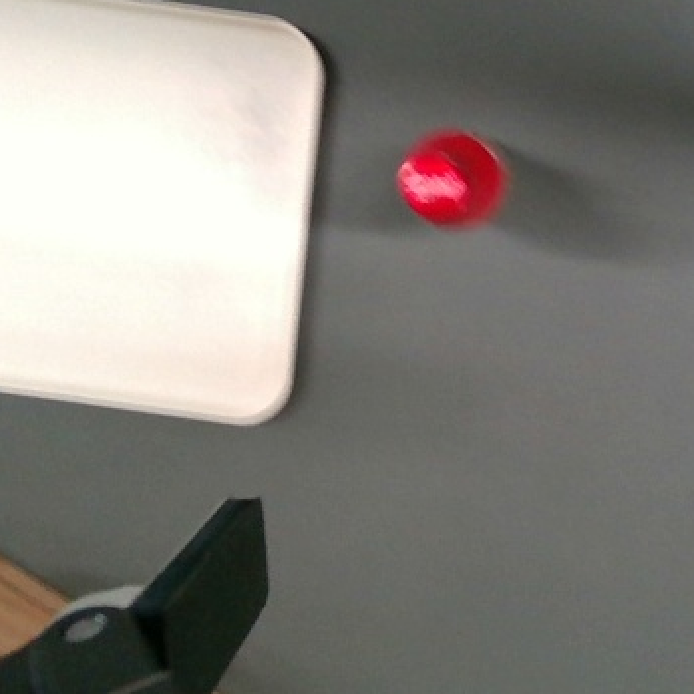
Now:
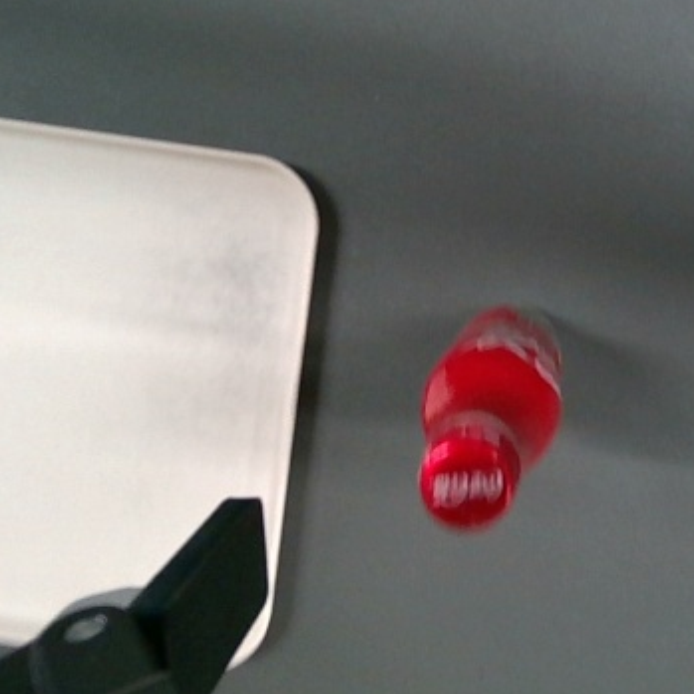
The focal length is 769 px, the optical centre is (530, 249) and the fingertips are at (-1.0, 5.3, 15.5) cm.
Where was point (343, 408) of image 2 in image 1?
[343, 221]
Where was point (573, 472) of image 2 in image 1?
[524, 271]
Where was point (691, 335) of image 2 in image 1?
[614, 161]
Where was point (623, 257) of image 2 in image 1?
[561, 100]
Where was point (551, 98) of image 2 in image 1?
out of view
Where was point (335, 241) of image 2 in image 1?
[334, 86]
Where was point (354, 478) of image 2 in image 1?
[353, 270]
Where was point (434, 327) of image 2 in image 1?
[415, 153]
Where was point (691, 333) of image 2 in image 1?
[614, 160]
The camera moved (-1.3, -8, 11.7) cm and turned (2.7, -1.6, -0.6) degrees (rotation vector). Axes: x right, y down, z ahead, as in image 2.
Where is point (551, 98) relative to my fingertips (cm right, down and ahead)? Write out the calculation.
Match in image 1: out of view, so can't triangulate
Estimated depth ≈ 38.7 cm
Right of the camera = (x − centre x) × depth ÷ focal length = (551 − 530) × 38.7 ÷ 769 = 1.1 cm
Down from the camera = (y − centre y) × depth ÷ focal length = (98 − 249) × 38.7 ÷ 769 = -7.6 cm
From the fingertips = (right, down, depth) − fingertips = (1.1, -7.6, 38.7) − (-1.0, 5.3, 15.5) = (2.1, -12.9, 23.2) cm
If I closed now, would that point be between the fingertips? no
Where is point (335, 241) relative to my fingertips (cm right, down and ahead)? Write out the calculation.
Match in image 1: (334, 86)
Lens distortion: small
Without the rotation = (334, 86) rotated by (-2.7, 1.6, 0.6) degrees = (360, 123)
Disparity in y = 123 − 241 = -118 px
Pixels from centre = 123 − 249 = -126 px
Depth = (focal length × move down − pixels from centre × move ahead) ÷ disparity = (769 × (-8) − (-126) × 11.7) ÷ (-118) = (-6152 − (-1474.2)) ÷ (-118) = -4677.8 ÷ (-118) = 39.6 cm
Right of the camera = (x − centre x) × depth ÷ focal length = (335 − 530) × 39.6 ÷ 769 = -10.0 cm
Down from the camera = (y − centre y) × depth ÷ focal length = (241 − 249) × 39.6 ÷ 769 = -0.4 cm
From the fingertips = (right, down, depth) − fingertips = (-10.0, -0.4, 39.6) − (-1.0, 5.3, 15.5) = (-9.0, -5.7, 24.1) cm
If I closed now, would that point be between the fingertips? no
